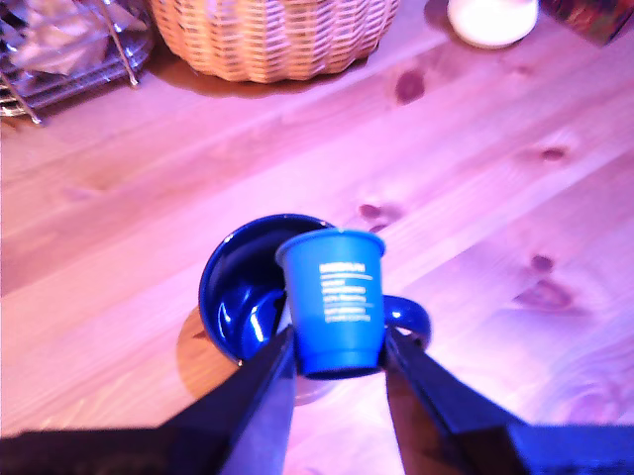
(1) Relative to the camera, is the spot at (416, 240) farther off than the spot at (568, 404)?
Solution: yes
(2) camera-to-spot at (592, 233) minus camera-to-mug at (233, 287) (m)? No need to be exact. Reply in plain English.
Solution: Along the viewing axis, the spot at (592, 233) lies beyond the mug at (233, 287) by 0.07 m.
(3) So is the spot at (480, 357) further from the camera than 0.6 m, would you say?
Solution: no
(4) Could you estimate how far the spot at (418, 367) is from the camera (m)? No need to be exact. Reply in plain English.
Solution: From the lens, the spot at (418, 367) is about 0.10 m away.
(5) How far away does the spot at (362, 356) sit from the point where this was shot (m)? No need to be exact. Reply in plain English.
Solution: Looking through the camera, the spot at (362, 356) is about 0.12 m away.
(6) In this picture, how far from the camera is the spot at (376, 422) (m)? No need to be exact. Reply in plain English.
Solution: The camera sees the spot at (376, 422) at a depth of 0.27 m.
